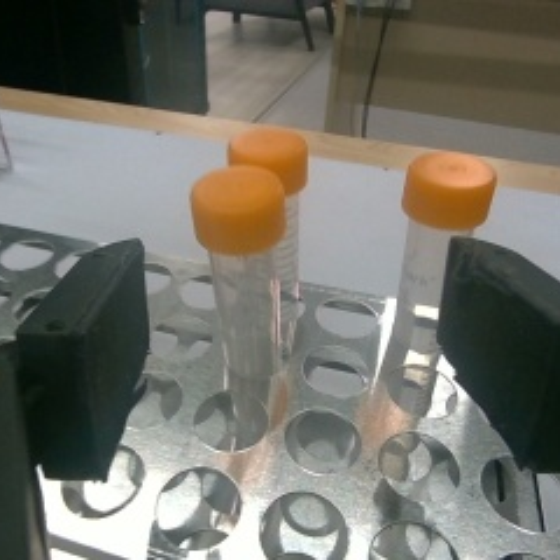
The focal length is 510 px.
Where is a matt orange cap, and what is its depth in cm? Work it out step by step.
Position in the image: (267, 145)
Edges: (238, 136), (307, 171)
Apparent size = sqrt((307 - 238)**2 + (171 - 136)**2) = 77 px
Real size ~ 2.1 cm
Depth = focal length * real size / apparent size = 510 * 2.1 / 77 = 13.9 cm
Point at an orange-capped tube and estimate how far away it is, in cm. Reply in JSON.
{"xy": [236, 194], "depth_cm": 10.7}
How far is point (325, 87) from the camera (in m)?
2.699
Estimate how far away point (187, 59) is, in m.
1.892
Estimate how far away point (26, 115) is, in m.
0.480
